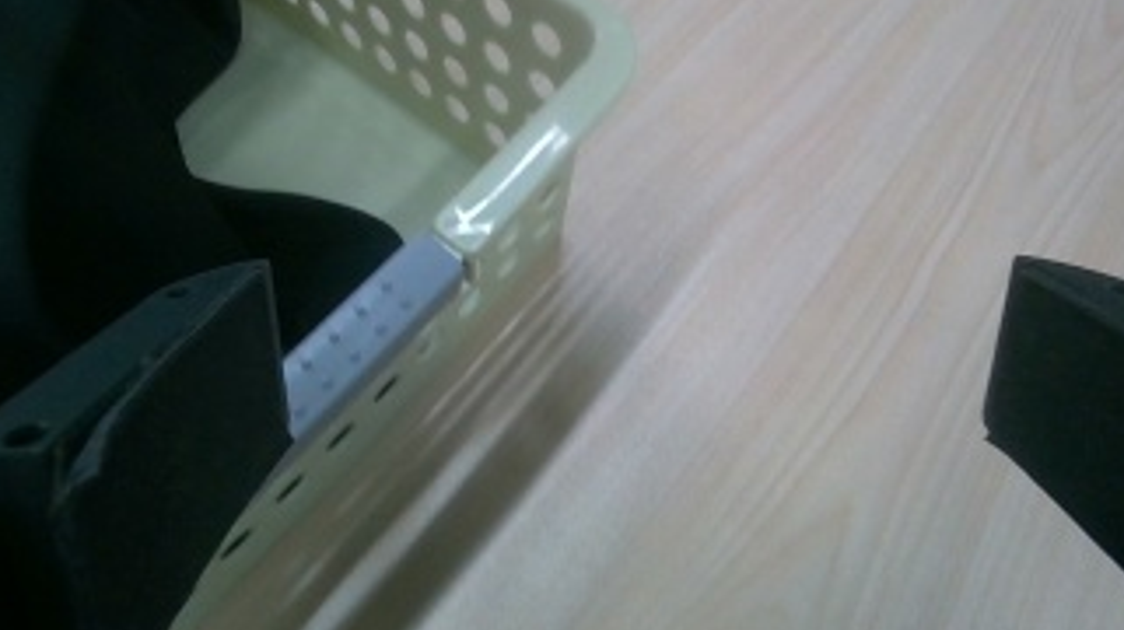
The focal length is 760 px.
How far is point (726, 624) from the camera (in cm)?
18.2
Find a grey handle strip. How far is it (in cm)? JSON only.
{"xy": [372, 334], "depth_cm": 12.4}
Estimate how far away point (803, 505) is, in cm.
19.8
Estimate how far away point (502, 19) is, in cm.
18.3
